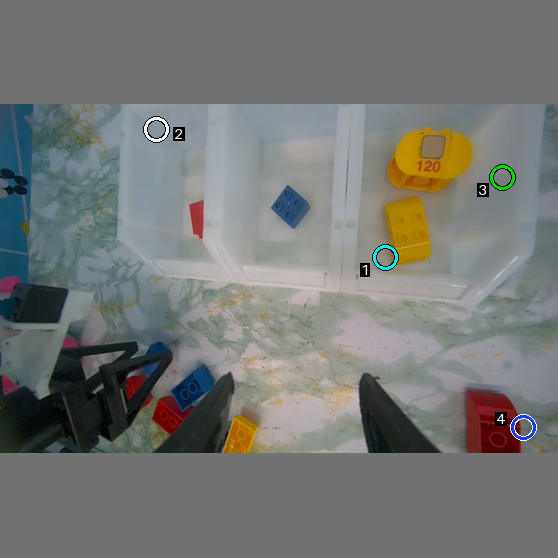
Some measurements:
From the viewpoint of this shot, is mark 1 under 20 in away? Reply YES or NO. YES
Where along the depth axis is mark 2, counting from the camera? Estimated at 9.4 in.
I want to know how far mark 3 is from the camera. Somewhere near 5.6 in.
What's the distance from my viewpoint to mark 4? Estimated at 7.6 in.
